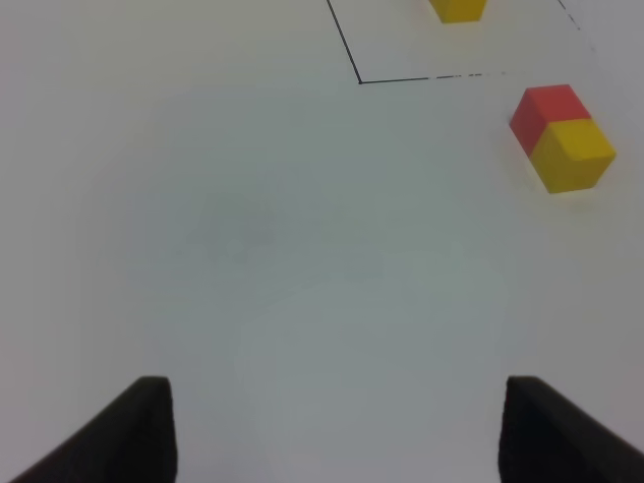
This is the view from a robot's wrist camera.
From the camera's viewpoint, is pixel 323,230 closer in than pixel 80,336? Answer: No
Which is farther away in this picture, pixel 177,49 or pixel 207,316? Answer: Pixel 177,49
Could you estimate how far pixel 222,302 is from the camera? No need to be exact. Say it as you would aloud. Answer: Seventeen inches
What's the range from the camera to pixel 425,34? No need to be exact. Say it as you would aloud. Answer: Twenty-six inches
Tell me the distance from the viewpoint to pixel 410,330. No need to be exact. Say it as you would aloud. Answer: Sixteen inches
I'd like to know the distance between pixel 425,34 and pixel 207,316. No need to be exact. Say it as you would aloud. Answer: Sixteen inches
